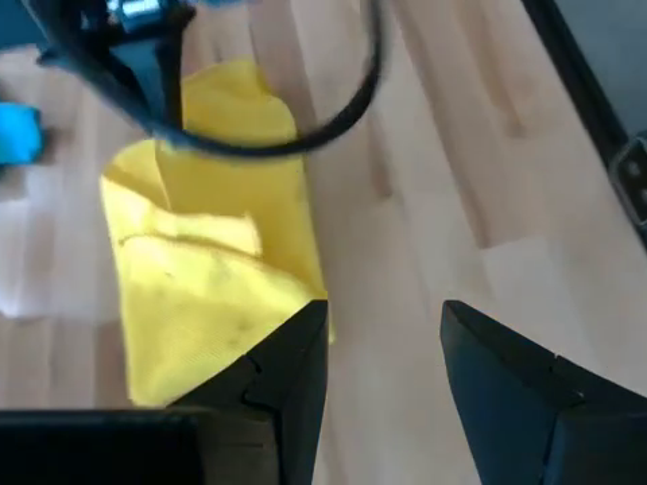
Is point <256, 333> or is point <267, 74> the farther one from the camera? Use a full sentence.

Given point <256, 333> and point <267, 74>, the farther one from the lens is point <267, 74>.

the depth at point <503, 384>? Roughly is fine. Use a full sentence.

Point <503, 384> lies at roughly 71 mm from the camera.

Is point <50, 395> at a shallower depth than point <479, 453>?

no

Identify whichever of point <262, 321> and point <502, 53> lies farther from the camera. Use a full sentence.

Checking point <262, 321> against point <502, 53>, the farther from the camera turns out to be point <502, 53>.

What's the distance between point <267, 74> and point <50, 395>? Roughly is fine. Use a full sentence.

distance from point <267, 74> to point <50, 395> is roughly 323 mm

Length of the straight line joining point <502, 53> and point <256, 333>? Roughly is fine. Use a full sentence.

In the real scene, point <502, 53> and point <256, 333> are separated by 276 mm, point to point.

